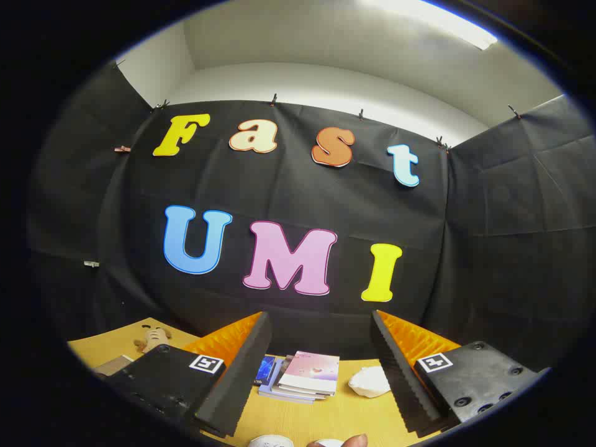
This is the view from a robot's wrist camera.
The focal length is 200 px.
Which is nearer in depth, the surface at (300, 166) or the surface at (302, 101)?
The surface at (300, 166)
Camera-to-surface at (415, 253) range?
Approximately 33.0 inches
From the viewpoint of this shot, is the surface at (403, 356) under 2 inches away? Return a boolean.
False
